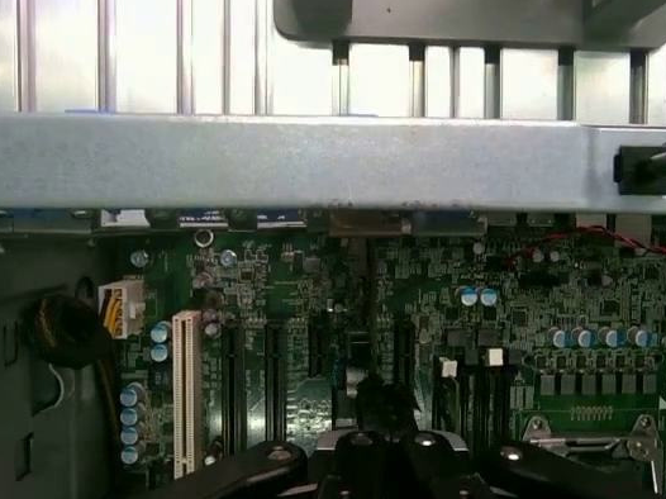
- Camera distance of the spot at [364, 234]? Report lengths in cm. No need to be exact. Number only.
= 13
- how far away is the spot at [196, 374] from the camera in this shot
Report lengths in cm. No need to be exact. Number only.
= 23
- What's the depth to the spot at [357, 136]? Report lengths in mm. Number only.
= 88
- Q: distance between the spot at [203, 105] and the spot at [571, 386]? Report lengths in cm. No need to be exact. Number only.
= 23
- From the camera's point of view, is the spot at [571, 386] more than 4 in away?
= yep
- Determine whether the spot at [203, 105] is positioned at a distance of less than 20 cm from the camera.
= nope
